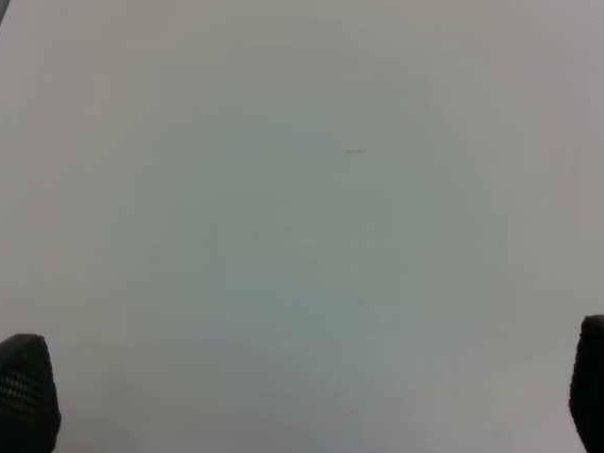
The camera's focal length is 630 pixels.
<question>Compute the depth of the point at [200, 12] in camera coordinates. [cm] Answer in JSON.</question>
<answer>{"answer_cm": 52.6}</answer>
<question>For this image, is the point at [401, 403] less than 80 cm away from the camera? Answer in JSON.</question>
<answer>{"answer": true}</answer>
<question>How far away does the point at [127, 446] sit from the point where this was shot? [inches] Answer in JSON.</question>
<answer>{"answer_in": 13.6}</answer>
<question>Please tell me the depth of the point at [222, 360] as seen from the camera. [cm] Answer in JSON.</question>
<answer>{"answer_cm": 37.2}</answer>
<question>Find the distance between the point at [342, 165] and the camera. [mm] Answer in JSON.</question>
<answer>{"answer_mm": 446}</answer>
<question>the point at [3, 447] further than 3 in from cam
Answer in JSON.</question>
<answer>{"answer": true}</answer>
